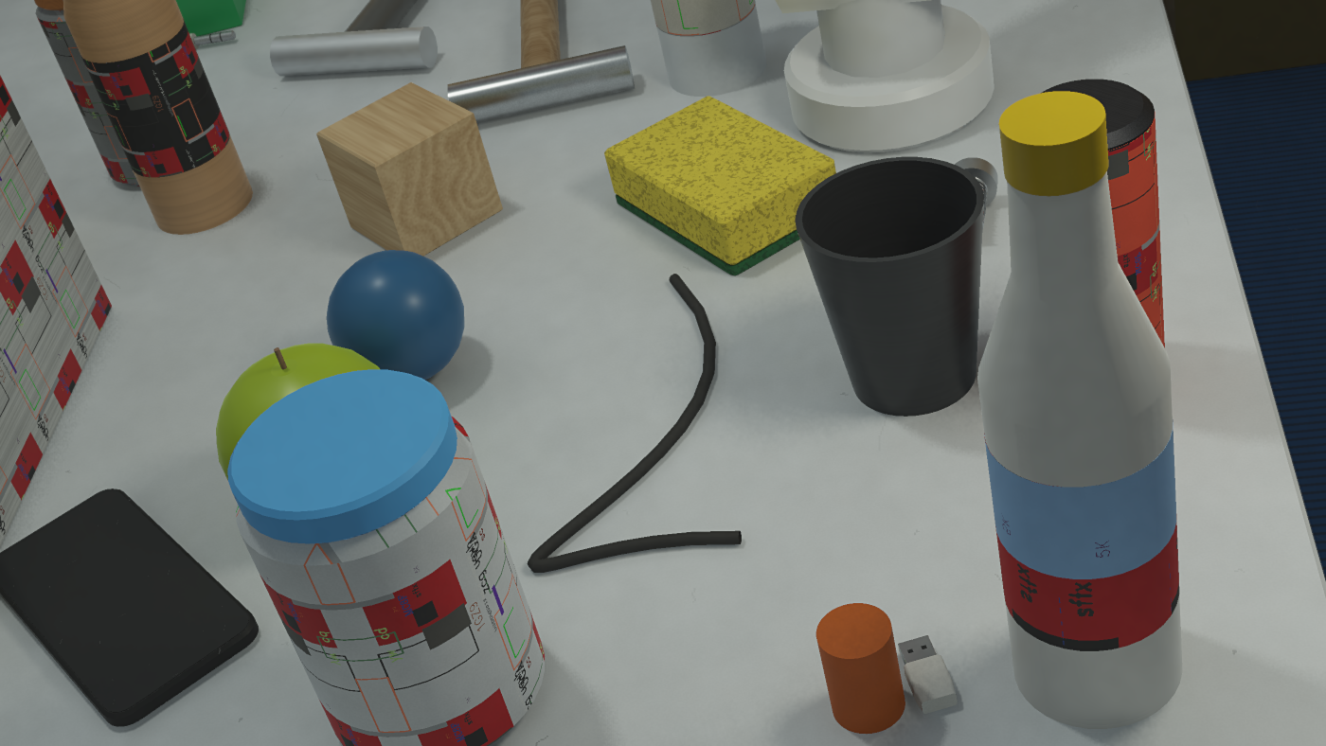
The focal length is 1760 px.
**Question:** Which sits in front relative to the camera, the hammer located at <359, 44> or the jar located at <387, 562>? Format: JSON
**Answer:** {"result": "jar"}

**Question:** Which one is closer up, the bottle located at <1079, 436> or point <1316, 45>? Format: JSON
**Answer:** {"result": "bottle located at <1079, 436>"}

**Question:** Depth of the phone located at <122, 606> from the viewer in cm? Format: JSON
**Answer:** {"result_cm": 77.0}

